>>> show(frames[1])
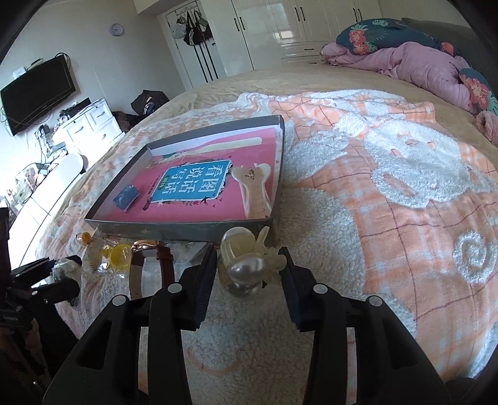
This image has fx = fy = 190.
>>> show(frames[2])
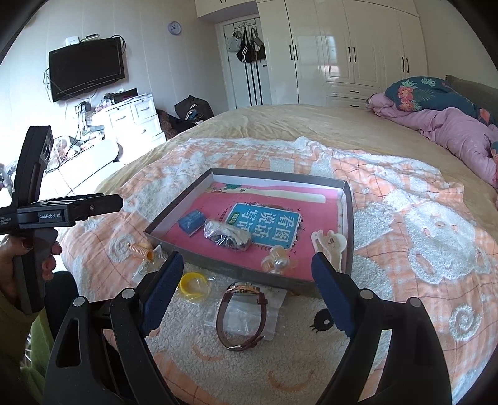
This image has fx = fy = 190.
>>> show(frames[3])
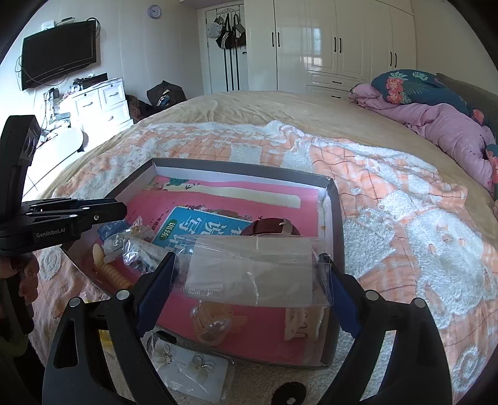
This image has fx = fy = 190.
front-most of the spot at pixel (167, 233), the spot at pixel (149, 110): The spot at pixel (167, 233)
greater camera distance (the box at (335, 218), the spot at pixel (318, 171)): The spot at pixel (318, 171)
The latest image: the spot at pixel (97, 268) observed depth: 6 inches
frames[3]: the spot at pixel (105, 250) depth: 7 inches
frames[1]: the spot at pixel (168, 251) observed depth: 6 inches
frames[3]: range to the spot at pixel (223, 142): 17 inches
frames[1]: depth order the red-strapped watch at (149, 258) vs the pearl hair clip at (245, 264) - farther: The red-strapped watch
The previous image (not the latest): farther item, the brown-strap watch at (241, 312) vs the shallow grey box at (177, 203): The shallow grey box
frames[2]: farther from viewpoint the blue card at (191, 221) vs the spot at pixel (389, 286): The blue card at (191, 221)
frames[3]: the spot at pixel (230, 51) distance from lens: 95 inches
